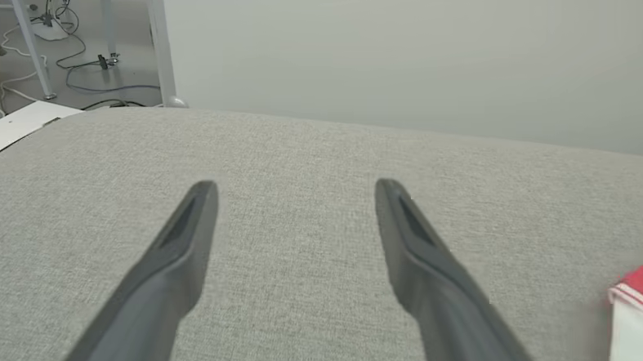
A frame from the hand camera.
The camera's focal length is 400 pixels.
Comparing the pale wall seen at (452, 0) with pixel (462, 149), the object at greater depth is the pale wall seen at (452, 0).
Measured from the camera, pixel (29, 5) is 1929 mm away.
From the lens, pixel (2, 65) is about 1315 mm away.
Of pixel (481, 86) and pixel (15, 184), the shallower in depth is pixel (15, 184).
